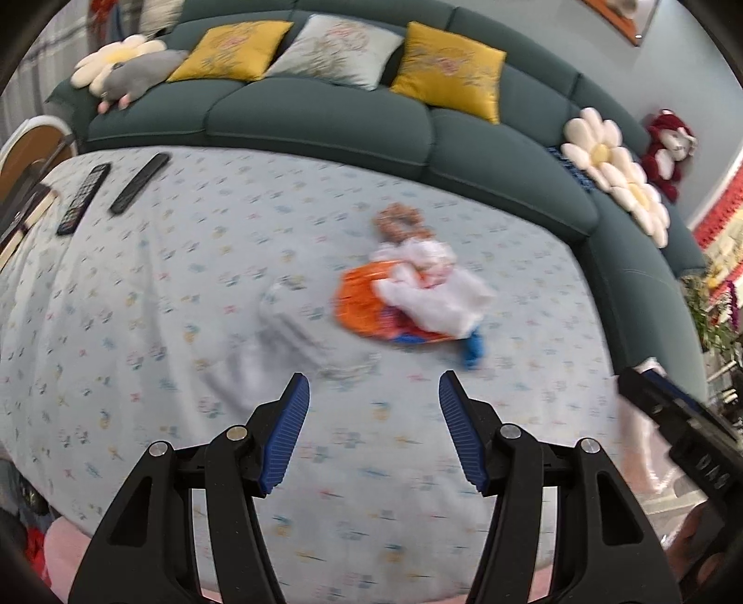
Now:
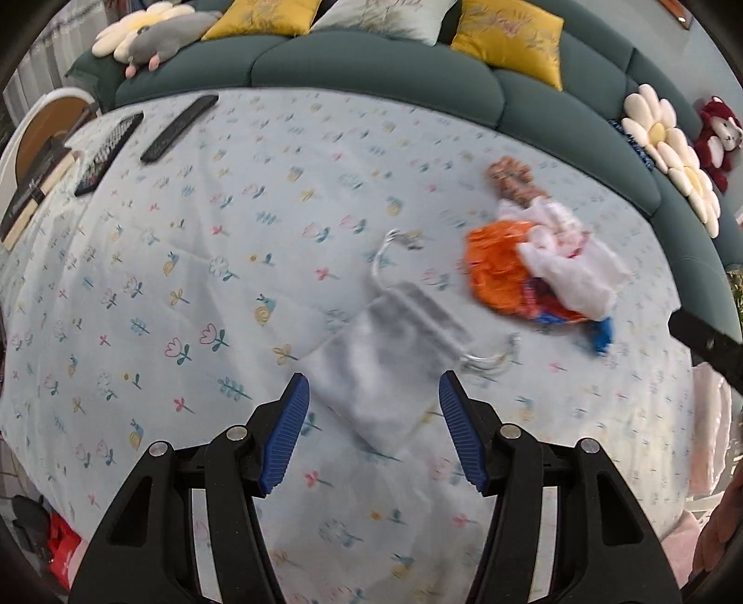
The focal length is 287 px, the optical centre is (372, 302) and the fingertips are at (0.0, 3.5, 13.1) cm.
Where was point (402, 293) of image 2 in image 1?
[280, 321]
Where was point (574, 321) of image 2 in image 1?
[436, 340]
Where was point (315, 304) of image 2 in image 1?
[223, 330]
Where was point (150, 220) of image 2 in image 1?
[116, 265]
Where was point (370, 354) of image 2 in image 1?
[256, 365]
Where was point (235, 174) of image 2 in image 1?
[178, 231]
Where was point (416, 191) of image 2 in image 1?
[308, 242]
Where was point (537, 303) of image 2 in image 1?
[396, 327]
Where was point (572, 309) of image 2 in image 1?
[431, 330]
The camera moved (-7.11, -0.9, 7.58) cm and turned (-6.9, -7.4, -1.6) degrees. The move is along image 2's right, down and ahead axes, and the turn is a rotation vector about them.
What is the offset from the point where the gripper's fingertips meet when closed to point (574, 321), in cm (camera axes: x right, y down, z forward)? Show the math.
Match in image 1: (436, 340)
Lens distortion: too large to triangulate
Depth by eye ≈ 19.9 cm
Right of the camera ≈ 17.1 cm
Down from the camera ≈ 1.6 cm
Offset = (right, down, depth) − fingertips = (17.1, 1.6, 19.9) − (0.0, 3.5, 13.1) = (17.1, -1.9, 6.8) cm
Between the fingers? no
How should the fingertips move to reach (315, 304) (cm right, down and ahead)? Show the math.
Match in image 1: (223, 330)
Lens distortion: too large to triangulate
Depth by eye ≈ 18.8 cm
Right of the camera = (x − centre x) × depth ÷ focal length = (315 − 372) × 18.8 ÷ 287 = -3.7 cm
Down from the camera = (y − centre y) × depth ÷ focal length = (304 − 302) × 18.8 ÷ 287 = 0.1 cm
Offset = (right, down, depth) − fingertips = (-3.7, 0.1, 18.8) − (0.0, 3.5, 13.1) = (-3.7, -3.4, 5.7) cm
Between the fingers? no
